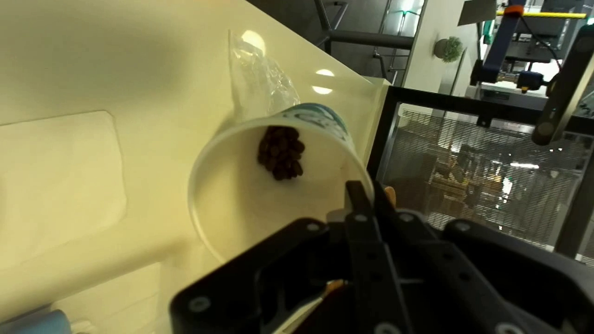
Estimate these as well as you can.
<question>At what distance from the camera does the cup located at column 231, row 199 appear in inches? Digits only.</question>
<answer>7.5</answer>
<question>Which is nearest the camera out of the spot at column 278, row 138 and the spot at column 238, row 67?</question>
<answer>spot at column 278, row 138</answer>
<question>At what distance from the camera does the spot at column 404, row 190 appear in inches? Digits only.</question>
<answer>40.0</answer>
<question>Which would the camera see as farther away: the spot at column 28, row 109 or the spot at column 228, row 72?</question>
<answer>spot at column 228, row 72</answer>
